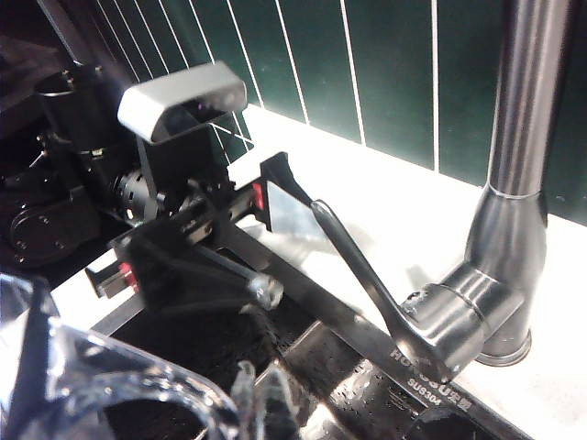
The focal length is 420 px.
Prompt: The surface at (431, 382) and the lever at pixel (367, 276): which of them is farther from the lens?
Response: The surface at (431, 382).

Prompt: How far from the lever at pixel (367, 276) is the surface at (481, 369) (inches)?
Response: Approx. 5.0 inches.

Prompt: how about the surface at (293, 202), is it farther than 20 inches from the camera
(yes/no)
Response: No.

